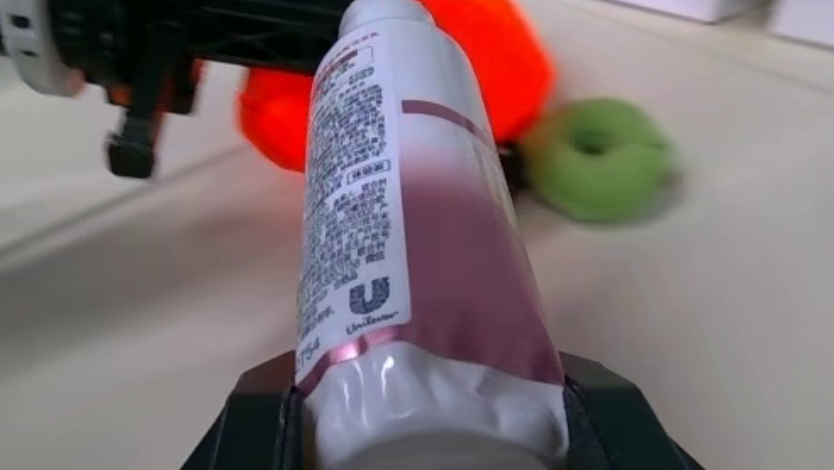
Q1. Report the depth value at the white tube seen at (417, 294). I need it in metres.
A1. Along the camera's viewing axis, the white tube seen at (417, 294) is 0.077 metres out.

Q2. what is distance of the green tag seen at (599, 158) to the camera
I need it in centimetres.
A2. The z-distance from the camera to the green tag seen at (599, 158) is 24.2 centimetres.

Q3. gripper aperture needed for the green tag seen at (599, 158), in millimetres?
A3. The green tag seen at (599, 158) measures 50 millimetres across.

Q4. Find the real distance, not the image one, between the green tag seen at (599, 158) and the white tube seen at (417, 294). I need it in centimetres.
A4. The real-world distance between the green tag seen at (599, 158) and the white tube seen at (417, 294) is approximately 19.3 centimetres.

